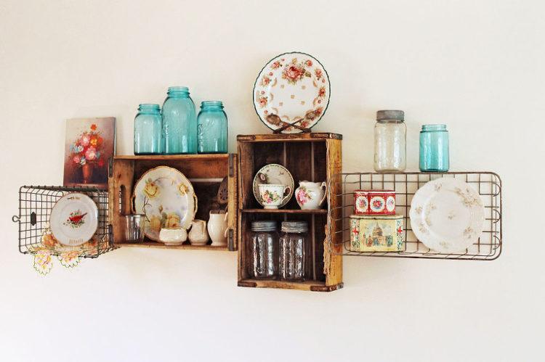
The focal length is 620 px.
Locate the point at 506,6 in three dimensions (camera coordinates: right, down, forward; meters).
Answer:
(0.73, -0.55, 1.95)

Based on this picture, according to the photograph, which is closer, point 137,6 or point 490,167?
point 490,167

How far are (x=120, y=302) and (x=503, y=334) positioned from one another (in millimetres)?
1412

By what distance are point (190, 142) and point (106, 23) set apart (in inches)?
25.5

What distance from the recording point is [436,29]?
2.02m

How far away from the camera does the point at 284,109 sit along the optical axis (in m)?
2.17

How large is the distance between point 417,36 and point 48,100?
4.96ft

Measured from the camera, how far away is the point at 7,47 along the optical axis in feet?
8.70

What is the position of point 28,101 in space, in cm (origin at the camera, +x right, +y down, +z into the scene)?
(-102, -34, 261)

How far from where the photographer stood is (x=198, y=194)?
7.54 ft

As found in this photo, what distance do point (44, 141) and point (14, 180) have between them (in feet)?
0.72

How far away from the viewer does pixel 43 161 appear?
258 centimetres

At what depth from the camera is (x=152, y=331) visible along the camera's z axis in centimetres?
238

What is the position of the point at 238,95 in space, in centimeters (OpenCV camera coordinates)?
(-12, -31, 227)

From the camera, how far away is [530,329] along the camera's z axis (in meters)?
1.92

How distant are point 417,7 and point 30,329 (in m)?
1.99

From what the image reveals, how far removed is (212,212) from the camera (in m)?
2.20

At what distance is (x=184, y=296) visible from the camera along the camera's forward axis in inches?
92.0

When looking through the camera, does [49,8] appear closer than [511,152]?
No

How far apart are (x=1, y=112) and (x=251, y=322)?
1.41 meters

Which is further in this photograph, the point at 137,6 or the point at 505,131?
the point at 137,6
